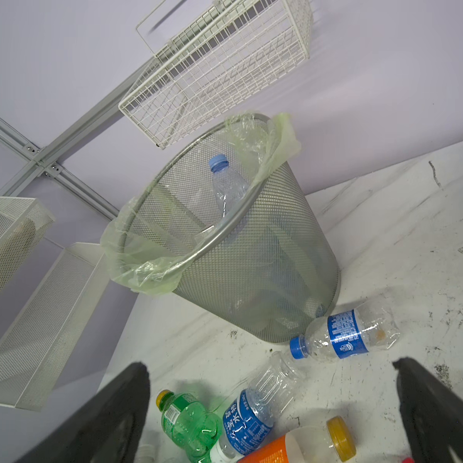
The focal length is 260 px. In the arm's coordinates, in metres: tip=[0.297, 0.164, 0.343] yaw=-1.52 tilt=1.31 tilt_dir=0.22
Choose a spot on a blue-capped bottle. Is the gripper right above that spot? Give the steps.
Blue-capped bottle: at (344, 333)
Where the gripper would land: (427, 460)
Error right in the image ~ -0.046 m
Error up in the image ~ 0.124 m
Image right, in the arm's axes = (cos(yaw), sin(yaw)) = (cos(-1.52), sin(-1.52)) = (0.051, -0.999)
Image up, in the arm's axes = (-sin(yaw), cos(yaw)) = (0.999, 0.051)
Move = error right * image right + error up * image up = -0.046 * (0.051, -0.999) + 0.124 * (0.999, 0.051) = (0.122, 0.052) m
Target = tip + move = (0.297, 0.164) + (0.122, 0.052) = (0.419, 0.216) m
Length of the move = sqrt(0.122**2 + 0.052**2) = 0.133 m
Lined up (within 0.02 m)? 0.133 >= 0.02, so no
